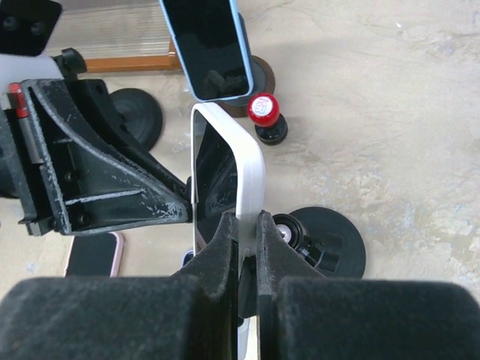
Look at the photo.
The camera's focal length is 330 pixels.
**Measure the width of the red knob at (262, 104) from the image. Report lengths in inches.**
That'd be about 1.4 in.

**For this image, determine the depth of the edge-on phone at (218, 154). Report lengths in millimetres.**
Approximately 173 mm.

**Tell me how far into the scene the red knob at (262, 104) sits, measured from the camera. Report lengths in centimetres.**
35.7 cm or so.

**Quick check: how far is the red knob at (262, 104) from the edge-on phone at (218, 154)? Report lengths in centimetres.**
Roughly 19.9 cm in a straight line.

